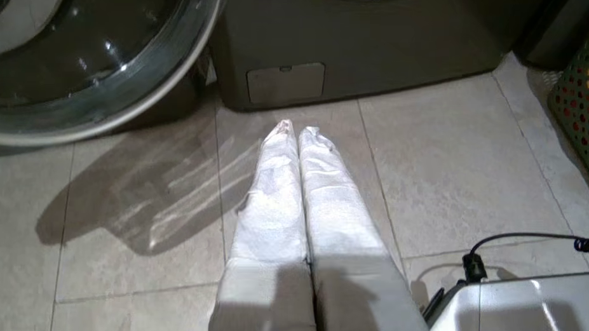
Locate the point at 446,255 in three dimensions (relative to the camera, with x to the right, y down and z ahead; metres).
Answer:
(0.275, 0.164, 0.774)

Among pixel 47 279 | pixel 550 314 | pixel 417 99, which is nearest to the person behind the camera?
pixel 550 314

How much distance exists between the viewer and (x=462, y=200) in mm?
826

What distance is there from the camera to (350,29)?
74.4 cm

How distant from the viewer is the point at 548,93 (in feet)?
3.106

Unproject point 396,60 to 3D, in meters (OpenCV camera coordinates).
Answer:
(0.202, -0.210, 0.845)

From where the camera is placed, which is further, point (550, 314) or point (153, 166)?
point (153, 166)

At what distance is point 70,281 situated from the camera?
73.6cm

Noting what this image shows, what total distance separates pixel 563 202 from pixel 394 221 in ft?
1.055

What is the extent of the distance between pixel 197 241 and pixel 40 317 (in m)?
0.314

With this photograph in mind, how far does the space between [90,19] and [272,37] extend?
30.2 centimetres

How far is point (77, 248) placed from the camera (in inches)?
30.10

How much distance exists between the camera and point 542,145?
884 millimetres

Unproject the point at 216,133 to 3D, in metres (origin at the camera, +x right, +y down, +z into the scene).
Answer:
(-0.172, -0.071, 0.892)

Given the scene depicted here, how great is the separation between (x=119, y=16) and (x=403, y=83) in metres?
0.585

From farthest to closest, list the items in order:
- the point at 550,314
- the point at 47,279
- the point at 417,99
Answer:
the point at 417,99 > the point at 47,279 > the point at 550,314

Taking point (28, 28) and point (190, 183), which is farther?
point (190, 183)

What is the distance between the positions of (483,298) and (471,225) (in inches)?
12.69

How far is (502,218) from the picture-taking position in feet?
2.651

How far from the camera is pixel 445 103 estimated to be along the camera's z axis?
933mm

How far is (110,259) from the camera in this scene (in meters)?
0.756

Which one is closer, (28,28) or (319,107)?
(28,28)

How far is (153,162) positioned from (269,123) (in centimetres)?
26.3
